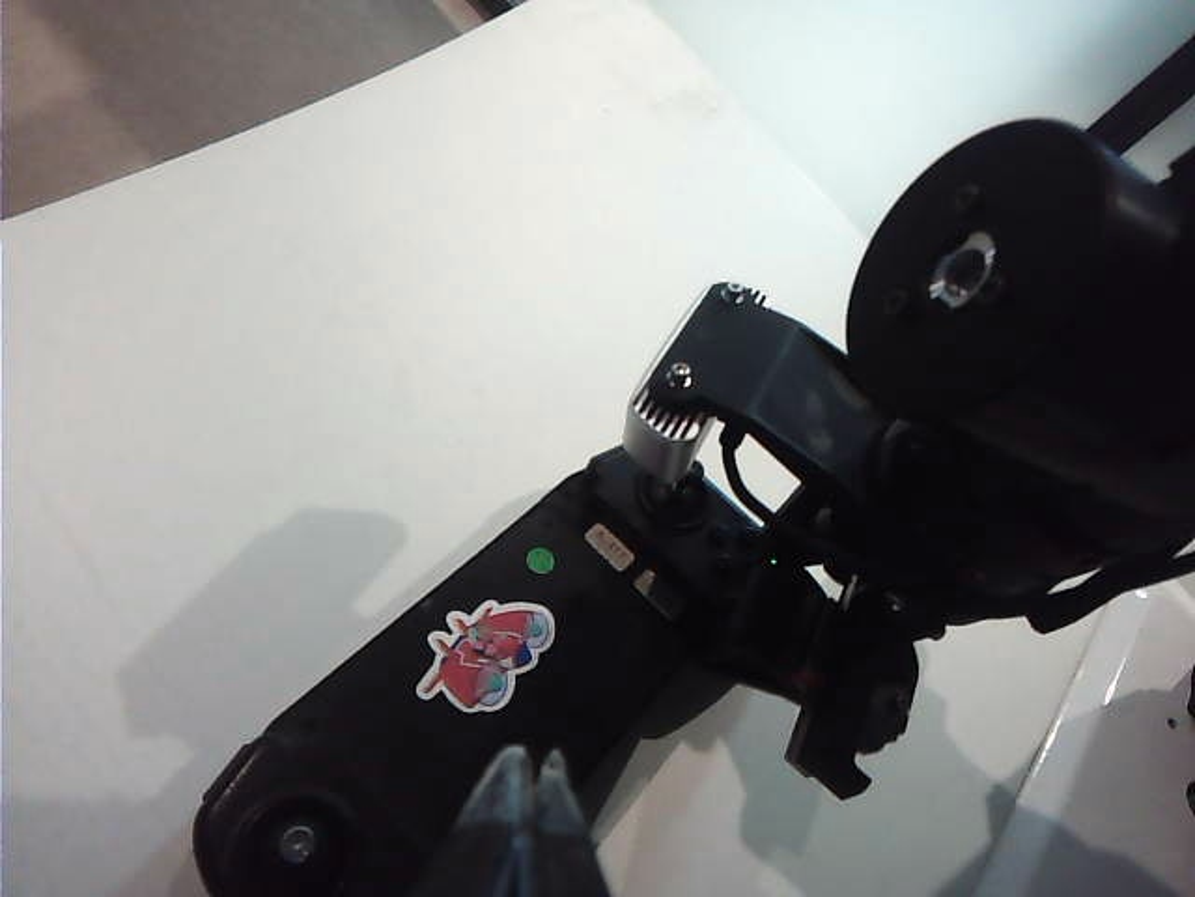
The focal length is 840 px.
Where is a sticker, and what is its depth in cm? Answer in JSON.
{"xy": [506, 654], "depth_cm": 28.3}
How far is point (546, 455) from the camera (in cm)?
36.0
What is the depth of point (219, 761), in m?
0.263
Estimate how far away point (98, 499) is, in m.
0.283
